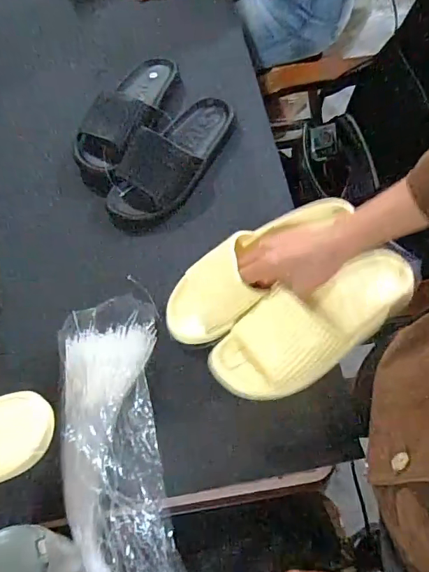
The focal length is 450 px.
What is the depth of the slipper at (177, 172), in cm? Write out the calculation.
Edges: (209, 98), (122, 228)
Real span parallel to the image plane ≈ 23.9 cm
Apparent span = √((209 − 122)² + (228 − 98)²) = 156 px
Distance from the camera = focal length × real span / apparent span = 450 × 23.9 / 156 = 68.9 cm
